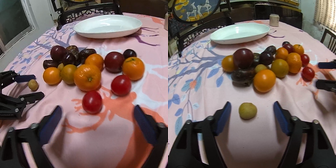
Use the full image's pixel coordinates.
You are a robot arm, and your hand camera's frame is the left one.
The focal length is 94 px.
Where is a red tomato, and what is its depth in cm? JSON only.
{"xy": [92, 102], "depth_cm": 12.1}
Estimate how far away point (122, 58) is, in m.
0.162
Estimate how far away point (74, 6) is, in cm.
110.3
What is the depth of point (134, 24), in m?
0.299
